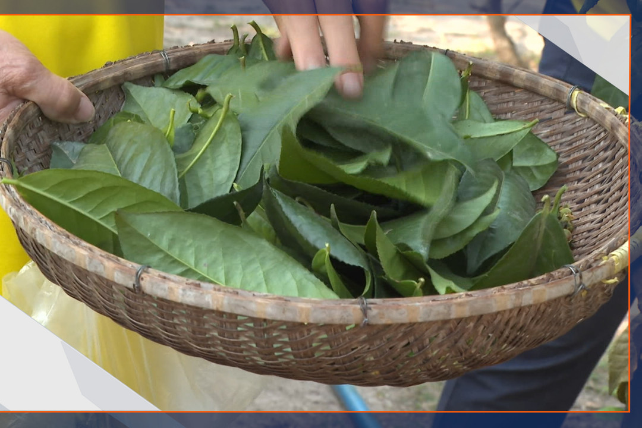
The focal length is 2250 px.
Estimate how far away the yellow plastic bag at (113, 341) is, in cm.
178.5
